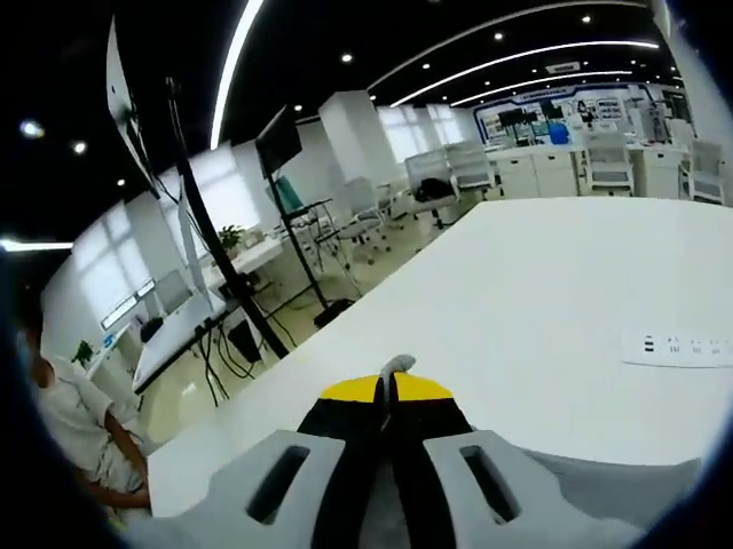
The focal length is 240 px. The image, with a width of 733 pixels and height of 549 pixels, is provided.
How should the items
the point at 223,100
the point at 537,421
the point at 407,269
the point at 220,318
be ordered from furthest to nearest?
the point at 223,100, the point at 407,269, the point at 220,318, the point at 537,421

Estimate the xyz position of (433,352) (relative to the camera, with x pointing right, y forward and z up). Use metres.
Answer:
(0.068, 0.287, -0.109)

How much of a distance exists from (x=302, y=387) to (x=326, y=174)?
4.73 metres

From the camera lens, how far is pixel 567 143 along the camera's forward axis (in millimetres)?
1943

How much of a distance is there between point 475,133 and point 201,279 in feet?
22.25

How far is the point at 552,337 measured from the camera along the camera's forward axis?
8.72 inches

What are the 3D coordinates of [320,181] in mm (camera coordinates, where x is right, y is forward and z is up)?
(-1149, 4416, 1657)

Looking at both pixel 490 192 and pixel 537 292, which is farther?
pixel 490 192

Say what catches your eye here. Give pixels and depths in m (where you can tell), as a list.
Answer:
- white table (550, 299): 0.277 m
- white power strip (678, 345)
- light shirt (69, 423)

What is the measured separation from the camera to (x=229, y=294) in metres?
0.50

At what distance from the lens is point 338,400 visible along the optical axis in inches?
3.21

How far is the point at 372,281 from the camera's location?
238.4 centimetres

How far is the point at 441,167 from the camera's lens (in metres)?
2.36

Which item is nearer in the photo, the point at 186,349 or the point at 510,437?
the point at 510,437

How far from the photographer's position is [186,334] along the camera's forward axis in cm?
31.9

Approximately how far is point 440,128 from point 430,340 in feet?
20.70

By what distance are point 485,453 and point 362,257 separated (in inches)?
121.54

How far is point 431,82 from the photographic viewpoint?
403.1cm
